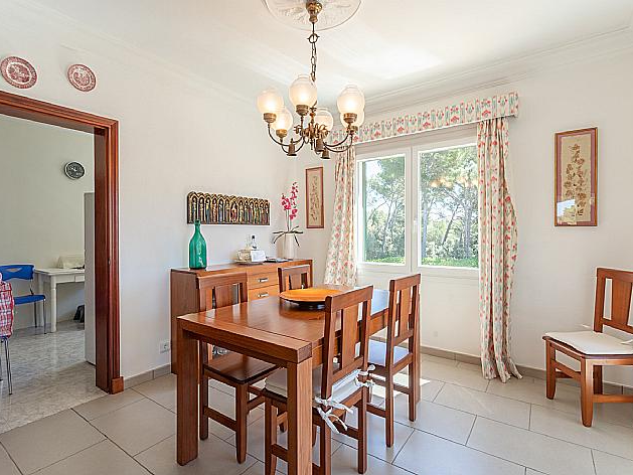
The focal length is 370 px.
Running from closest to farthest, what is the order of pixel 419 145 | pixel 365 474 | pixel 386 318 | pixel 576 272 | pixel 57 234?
pixel 365 474, pixel 386 318, pixel 576 272, pixel 419 145, pixel 57 234

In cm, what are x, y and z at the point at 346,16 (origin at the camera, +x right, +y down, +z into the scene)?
(19, -140, 232)

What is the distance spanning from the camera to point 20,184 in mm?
4633

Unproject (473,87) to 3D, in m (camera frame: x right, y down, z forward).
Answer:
(1.44, -1.38, 3.37)

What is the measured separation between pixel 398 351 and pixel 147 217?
7.51 ft

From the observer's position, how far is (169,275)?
3.26 meters

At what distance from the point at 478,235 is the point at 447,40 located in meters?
1.68

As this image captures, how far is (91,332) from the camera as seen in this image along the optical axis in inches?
133

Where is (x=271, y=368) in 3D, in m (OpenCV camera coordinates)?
(-0.26, 0.76, 2.11)

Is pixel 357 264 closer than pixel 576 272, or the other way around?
pixel 576 272

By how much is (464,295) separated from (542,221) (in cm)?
94

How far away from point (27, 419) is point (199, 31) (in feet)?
9.65

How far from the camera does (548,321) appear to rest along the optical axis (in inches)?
122

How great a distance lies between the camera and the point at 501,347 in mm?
3155

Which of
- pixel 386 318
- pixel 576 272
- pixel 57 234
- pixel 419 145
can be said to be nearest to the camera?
pixel 386 318

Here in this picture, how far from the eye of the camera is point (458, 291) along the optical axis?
11.7ft

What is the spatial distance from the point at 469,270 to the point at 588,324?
98 centimetres

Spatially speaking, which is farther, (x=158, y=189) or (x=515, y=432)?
(x=158, y=189)

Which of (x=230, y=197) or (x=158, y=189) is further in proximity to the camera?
(x=230, y=197)

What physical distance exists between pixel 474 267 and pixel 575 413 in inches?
53.7

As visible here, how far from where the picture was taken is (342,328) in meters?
1.79

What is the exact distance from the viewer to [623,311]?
2595 mm

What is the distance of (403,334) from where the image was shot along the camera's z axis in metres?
2.37
